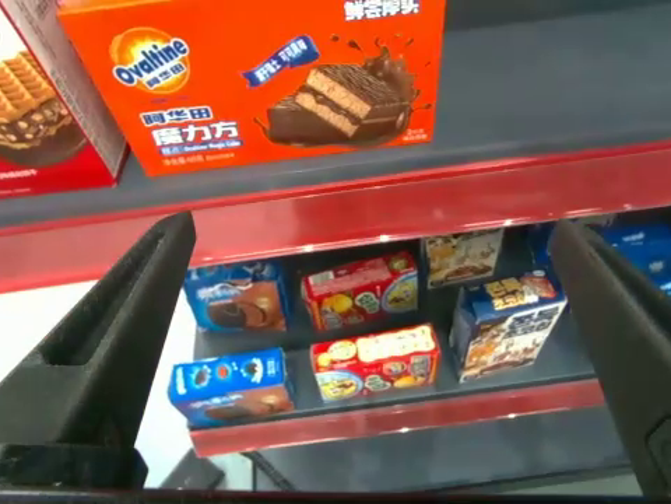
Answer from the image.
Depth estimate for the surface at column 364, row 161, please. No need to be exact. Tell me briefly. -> It's roughly 25 cm from the lens.
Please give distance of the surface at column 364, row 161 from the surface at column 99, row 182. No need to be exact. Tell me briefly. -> I get 14 cm.
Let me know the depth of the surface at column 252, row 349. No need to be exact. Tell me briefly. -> Maybe 59 cm.
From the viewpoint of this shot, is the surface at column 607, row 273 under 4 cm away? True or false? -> false
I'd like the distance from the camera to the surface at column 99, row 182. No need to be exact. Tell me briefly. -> Somewhere near 25 cm.
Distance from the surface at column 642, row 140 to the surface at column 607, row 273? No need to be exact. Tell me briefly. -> ~20 cm
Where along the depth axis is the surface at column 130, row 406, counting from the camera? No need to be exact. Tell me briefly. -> Close to 9 cm.
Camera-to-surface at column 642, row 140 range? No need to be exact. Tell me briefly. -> Depth: 25 cm.
